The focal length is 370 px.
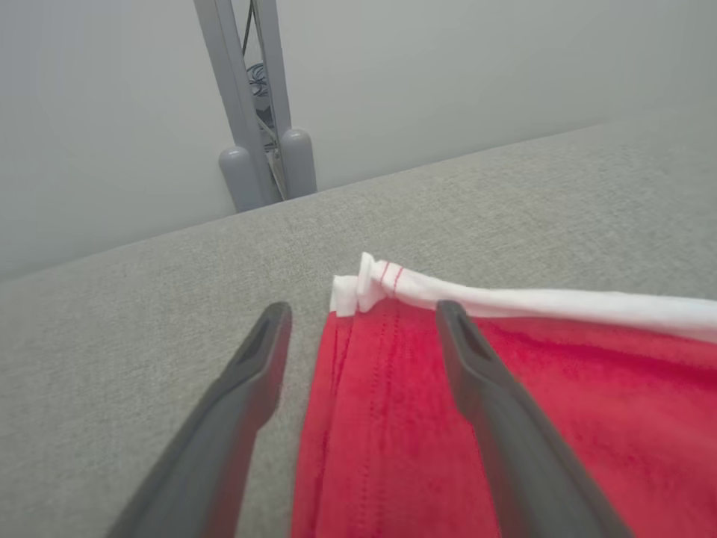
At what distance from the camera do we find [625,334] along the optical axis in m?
0.14

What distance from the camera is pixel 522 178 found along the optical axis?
0.783 feet

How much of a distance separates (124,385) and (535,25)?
54.8 cm

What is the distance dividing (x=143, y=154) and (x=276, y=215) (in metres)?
0.28

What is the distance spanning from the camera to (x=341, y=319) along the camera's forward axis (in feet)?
0.53

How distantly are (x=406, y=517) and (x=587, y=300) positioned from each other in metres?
0.10

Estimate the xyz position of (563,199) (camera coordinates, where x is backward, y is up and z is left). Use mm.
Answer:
(-221, 43, -125)

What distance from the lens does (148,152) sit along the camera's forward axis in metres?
0.40

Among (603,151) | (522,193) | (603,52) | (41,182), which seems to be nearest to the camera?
(522,193)

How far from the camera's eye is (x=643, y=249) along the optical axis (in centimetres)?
19.2

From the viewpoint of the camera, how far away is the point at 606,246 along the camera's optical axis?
0.634ft

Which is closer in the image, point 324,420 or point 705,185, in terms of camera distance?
point 324,420

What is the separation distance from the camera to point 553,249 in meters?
0.19

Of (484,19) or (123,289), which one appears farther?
(484,19)

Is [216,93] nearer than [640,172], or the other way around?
[640,172]

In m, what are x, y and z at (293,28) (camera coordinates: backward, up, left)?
(-0.362, 0.240, 0.065)

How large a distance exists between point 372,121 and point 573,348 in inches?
16.29

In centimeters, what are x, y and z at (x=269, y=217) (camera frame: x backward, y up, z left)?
(-21.7, 3.0, 5.2)

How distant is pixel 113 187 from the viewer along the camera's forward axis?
420 millimetres

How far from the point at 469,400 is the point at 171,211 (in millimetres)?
486

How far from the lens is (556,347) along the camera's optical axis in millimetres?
139

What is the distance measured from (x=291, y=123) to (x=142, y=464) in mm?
401

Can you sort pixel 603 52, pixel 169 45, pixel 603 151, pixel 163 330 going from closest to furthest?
pixel 163 330 < pixel 603 151 < pixel 169 45 < pixel 603 52
